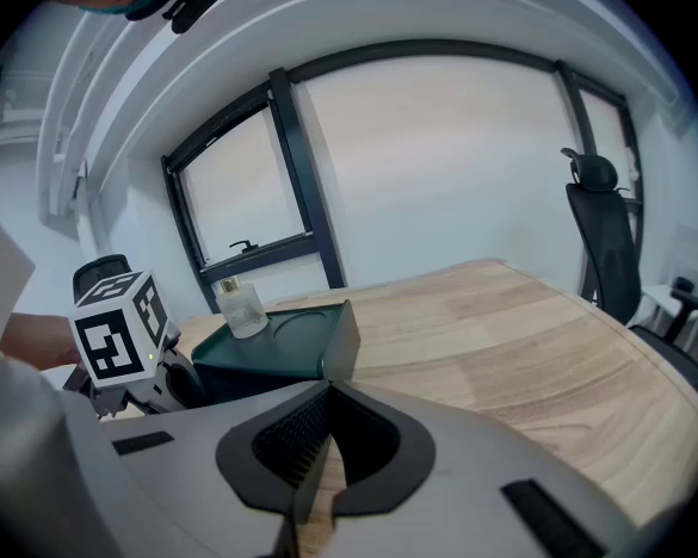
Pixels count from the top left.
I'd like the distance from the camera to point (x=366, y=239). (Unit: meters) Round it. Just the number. 0.84
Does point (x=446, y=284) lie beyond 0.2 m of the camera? Yep.
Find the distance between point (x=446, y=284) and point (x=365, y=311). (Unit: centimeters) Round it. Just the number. 21
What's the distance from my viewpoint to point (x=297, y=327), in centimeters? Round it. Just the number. 25
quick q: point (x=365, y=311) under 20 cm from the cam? Nope.
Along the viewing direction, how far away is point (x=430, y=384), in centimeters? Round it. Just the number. 18
